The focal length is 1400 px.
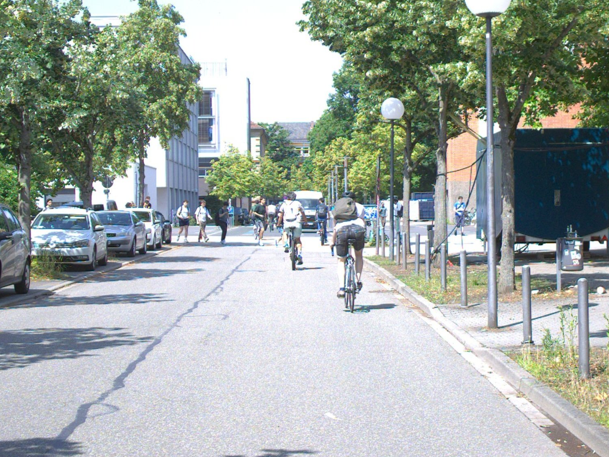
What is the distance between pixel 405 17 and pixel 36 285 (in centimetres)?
928

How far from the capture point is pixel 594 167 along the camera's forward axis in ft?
105

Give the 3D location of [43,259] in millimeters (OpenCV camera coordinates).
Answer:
(-5513, 656, 29541)

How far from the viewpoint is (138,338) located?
15.9 metres

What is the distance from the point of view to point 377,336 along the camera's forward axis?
15982 millimetres

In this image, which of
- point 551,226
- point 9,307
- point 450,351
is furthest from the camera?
point 551,226

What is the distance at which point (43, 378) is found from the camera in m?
12.5

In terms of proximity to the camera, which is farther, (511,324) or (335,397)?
(511,324)

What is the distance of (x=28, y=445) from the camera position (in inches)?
351

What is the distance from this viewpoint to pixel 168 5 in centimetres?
5285

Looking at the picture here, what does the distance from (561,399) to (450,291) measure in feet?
37.2

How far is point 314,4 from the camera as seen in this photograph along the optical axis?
29.4m

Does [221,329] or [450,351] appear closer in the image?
[450,351]

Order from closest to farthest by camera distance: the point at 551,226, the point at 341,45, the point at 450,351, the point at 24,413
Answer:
1. the point at 24,413
2. the point at 450,351
3. the point at 341,45
4. the point at 551,226

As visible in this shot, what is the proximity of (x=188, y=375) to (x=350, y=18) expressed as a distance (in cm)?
1779

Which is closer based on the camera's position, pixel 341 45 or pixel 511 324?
pixel 511 324

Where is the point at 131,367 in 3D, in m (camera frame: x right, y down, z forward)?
(-1.63, 1.29, 13.17)

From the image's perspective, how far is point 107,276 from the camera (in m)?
30.9

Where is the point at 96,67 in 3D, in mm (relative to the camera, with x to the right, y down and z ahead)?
(-5457, -4209, 36685)

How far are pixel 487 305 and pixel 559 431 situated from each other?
9716 millimetres

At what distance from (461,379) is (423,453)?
363 centimetres

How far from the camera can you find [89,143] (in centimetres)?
3974

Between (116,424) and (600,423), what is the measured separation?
3.28 metres
